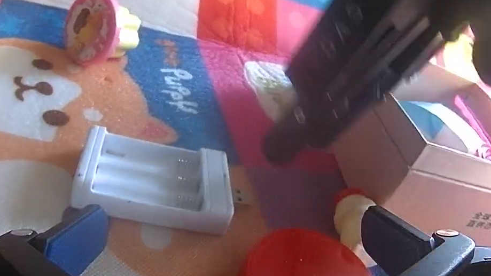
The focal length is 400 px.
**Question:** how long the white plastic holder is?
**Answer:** roughly 3.0 inches

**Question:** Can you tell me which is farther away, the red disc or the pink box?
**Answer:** the pink box

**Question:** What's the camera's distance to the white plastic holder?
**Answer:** roughly 7.5 inches

